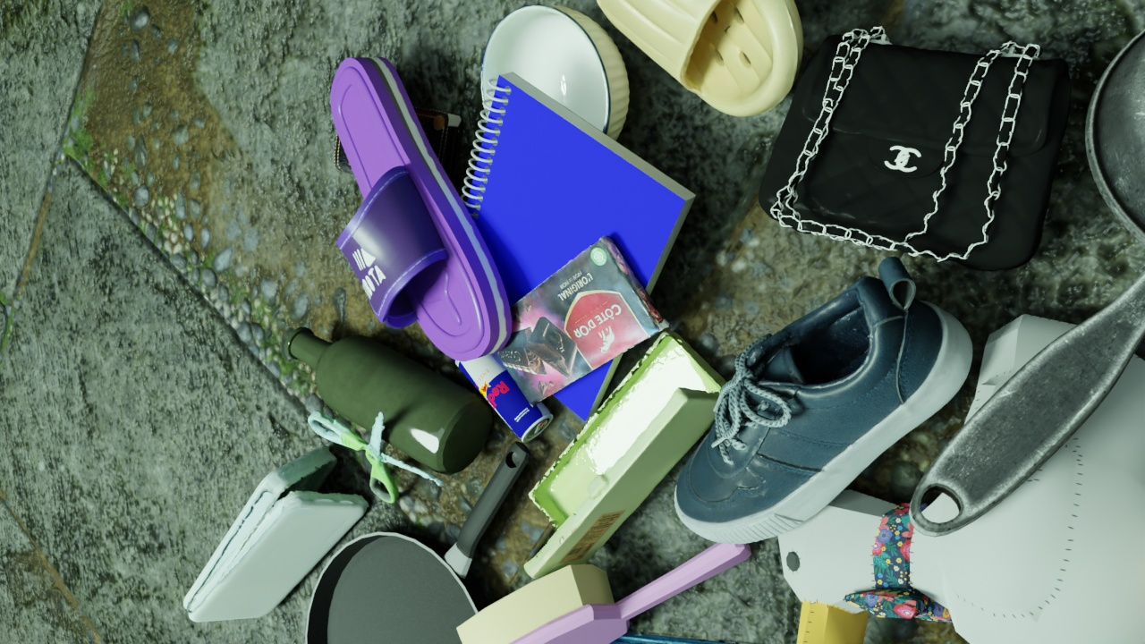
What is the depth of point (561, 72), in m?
0.56
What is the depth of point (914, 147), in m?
0.41
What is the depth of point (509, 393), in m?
0.65
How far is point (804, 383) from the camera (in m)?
0.46
